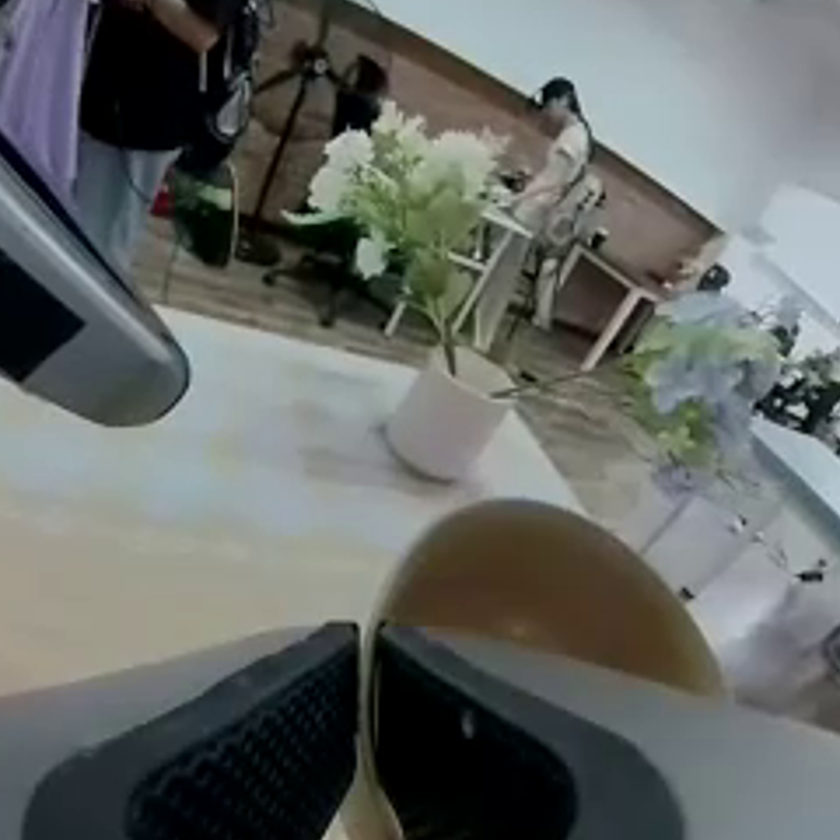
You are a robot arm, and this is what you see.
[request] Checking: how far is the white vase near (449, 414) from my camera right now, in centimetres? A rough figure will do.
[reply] 41 centimetres.
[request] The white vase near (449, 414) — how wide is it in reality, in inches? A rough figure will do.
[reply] 3 inches.
